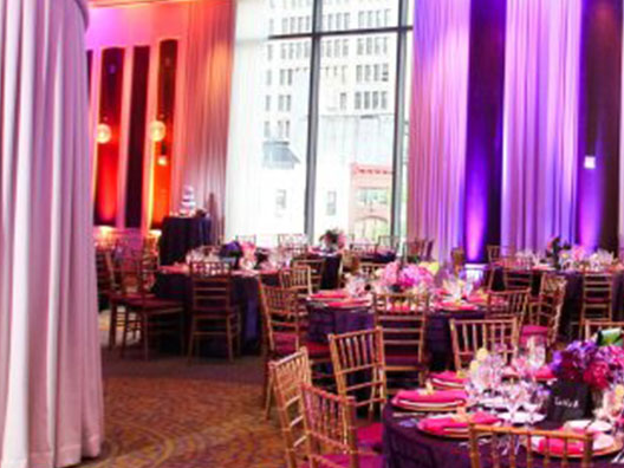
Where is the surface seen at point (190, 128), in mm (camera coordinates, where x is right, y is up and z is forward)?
(-2081, 1967, 19713)

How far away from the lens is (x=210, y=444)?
718 cm

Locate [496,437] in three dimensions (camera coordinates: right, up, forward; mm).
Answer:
(646, -712, 3596)

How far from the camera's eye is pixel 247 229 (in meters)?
19.5

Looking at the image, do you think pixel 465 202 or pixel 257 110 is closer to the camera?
pixel 465 202

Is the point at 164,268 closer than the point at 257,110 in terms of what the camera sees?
Yes

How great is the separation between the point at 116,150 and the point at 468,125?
816cm

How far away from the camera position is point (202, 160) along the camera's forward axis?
63.9ft

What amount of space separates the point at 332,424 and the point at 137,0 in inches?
680

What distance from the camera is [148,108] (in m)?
20.6

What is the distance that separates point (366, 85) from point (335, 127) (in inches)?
39.3

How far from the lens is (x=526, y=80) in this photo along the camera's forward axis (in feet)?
48.9

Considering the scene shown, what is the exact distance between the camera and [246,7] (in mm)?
19152

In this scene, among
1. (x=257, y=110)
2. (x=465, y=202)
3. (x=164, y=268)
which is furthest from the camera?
(x=257, y=110)

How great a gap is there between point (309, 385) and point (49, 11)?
3.08 meters

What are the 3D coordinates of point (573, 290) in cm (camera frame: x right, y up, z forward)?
(296, -67, 1146)

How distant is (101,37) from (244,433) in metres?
15.4

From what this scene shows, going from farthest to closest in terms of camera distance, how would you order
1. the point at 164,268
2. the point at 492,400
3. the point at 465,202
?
the point at 465,202
the point at 164,268
the point at 492,400

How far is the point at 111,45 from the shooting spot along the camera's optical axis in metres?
21.2

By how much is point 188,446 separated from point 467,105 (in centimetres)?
942

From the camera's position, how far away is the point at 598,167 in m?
13.8

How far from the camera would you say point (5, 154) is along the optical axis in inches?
245
